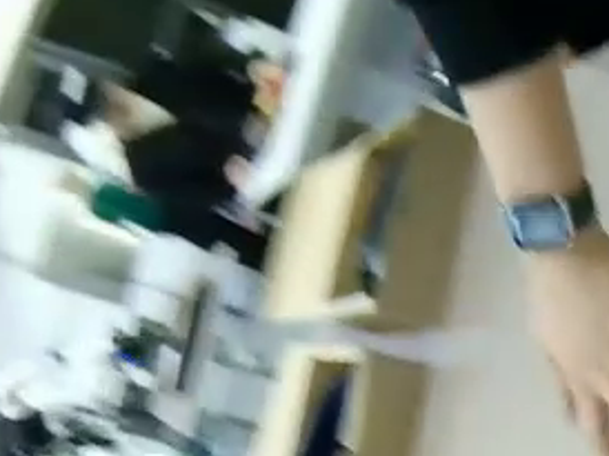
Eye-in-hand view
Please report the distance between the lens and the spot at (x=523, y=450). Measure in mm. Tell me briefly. Around 648 mm.
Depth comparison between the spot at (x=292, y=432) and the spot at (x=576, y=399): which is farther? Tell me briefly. The spot at (x=292, y=432), I'd say.
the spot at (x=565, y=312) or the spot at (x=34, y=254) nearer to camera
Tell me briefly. Closer: the spot at (x=565, y=312)
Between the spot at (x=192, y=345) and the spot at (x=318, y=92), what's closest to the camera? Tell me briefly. It looks like the spot at (x=318, y=92) is nearer.
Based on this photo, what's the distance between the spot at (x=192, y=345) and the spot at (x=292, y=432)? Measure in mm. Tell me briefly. I get 1694 mm.
